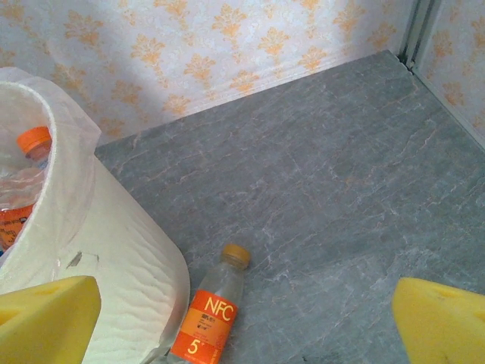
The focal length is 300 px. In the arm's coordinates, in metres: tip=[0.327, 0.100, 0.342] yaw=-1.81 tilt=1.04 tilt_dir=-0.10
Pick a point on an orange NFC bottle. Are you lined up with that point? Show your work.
Orange NFC bottle: at (202, 335)
Spot straight below the gripper: (307, 348)
Offset right in the image ≈ -0.114 m
Offset up in the image ≈ 0.011 m
Image right, in the arm's axes = (cos(yaw), sin(yaw)) = (cos(-1.81), sin(-1.81)) = (-0.237, -0.972)
Image up, in the arm's axes = (-sin(yaw), cos(yaw)) = (0.972, -0.237)
Move = offset right · image right + offset up · image up = -0.114 · (-0.237, -0.972) + 0.011 · (0.972, -0.237) = (0.038, 0.108) m
Target = tip + move = (0.327, 0.100) + (0.038, 0.108) = (0.365, 0.208) m
Distance to move = √(0.038² + 0.108²) = 0.114 m
Lined up (within 0.02 m)? 0.114 ≥ 0.02, so no
